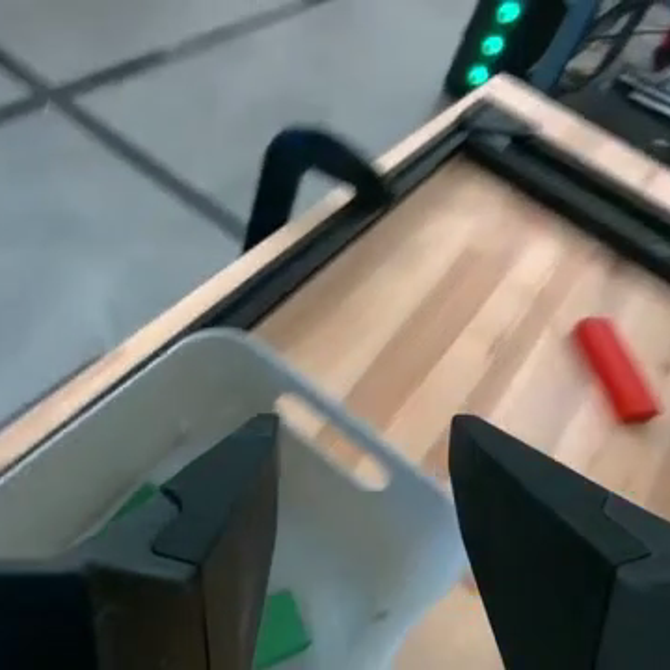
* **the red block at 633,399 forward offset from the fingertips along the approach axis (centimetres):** 25
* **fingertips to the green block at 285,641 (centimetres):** 17
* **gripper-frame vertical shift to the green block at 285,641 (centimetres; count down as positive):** 14
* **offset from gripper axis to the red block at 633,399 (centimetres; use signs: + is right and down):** 19, 11
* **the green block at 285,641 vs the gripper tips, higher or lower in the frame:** lower
